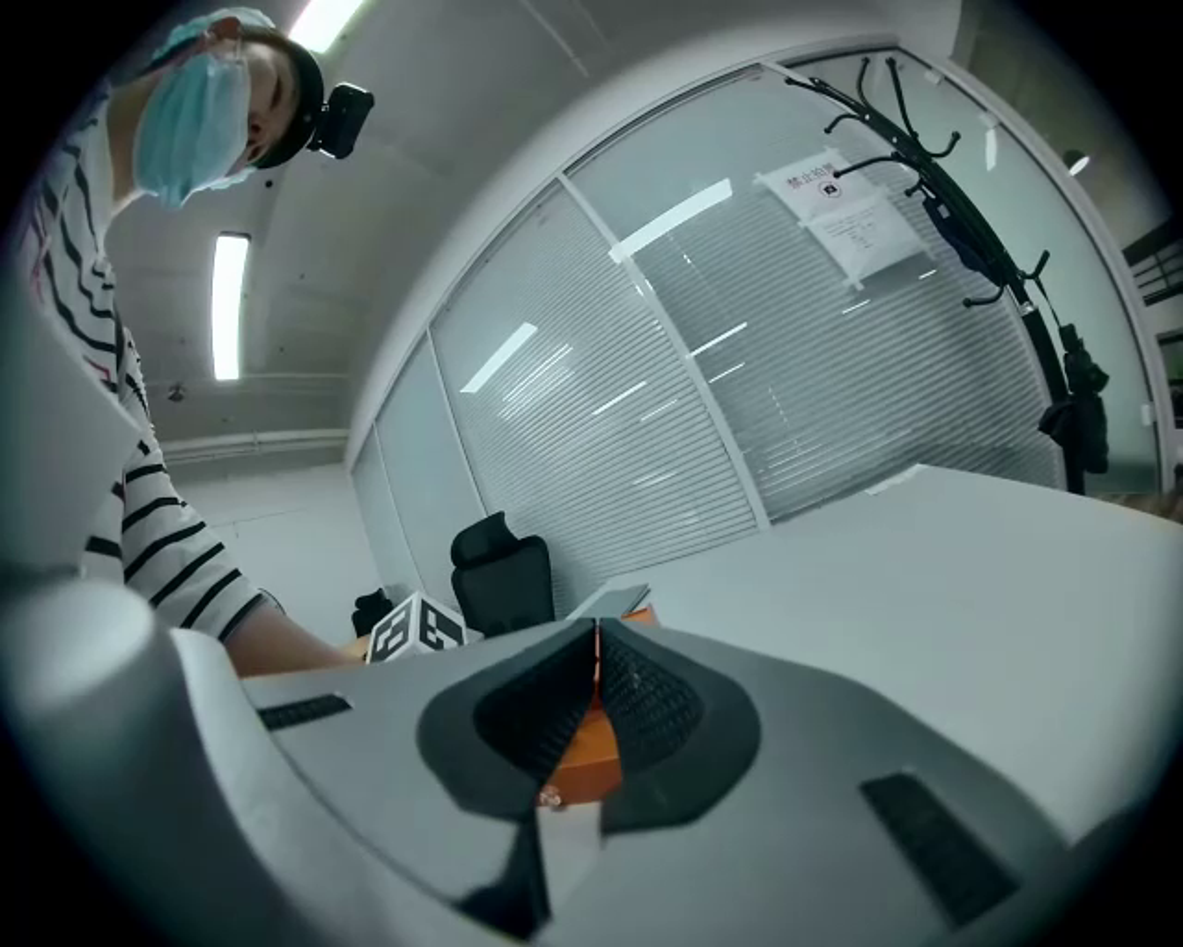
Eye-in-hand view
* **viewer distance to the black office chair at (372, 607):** 2275 millimetres
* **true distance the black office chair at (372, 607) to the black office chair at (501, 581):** 2449 millimetres
